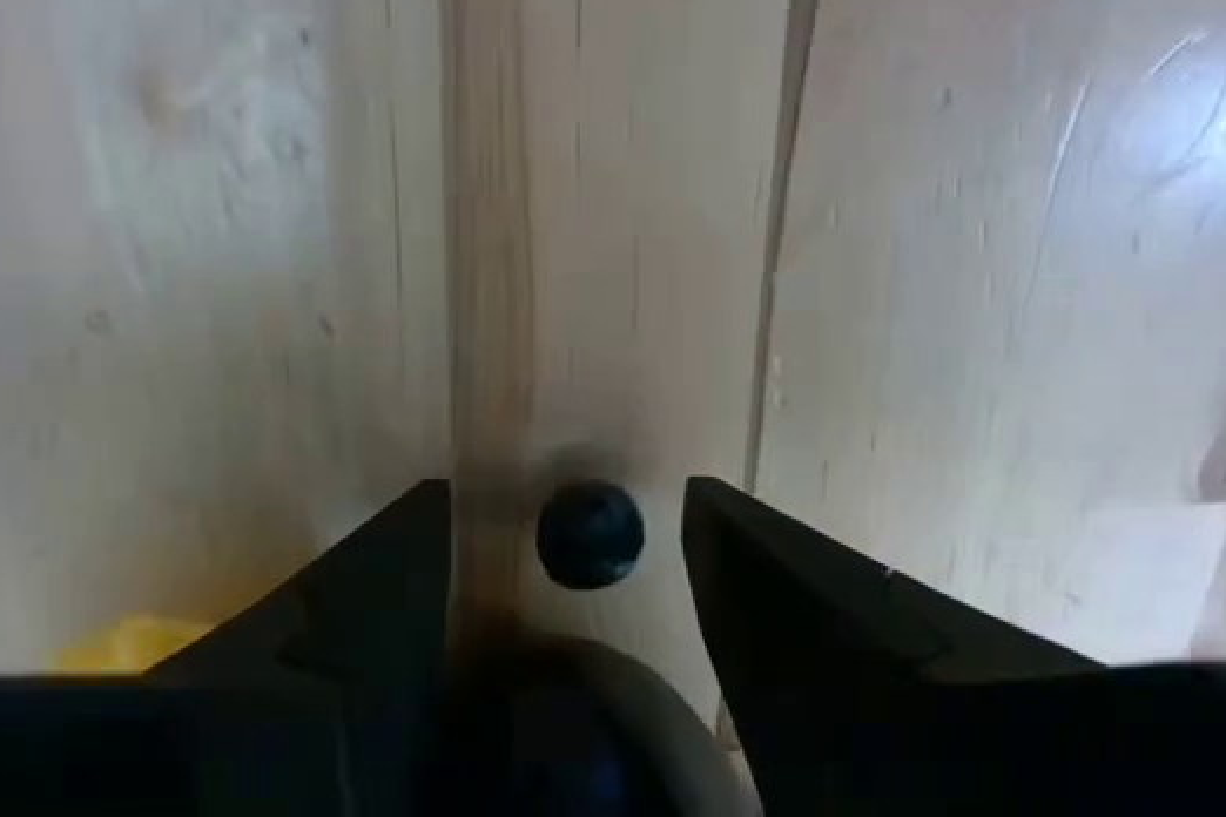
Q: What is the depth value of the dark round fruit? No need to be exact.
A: 11 centimetres.
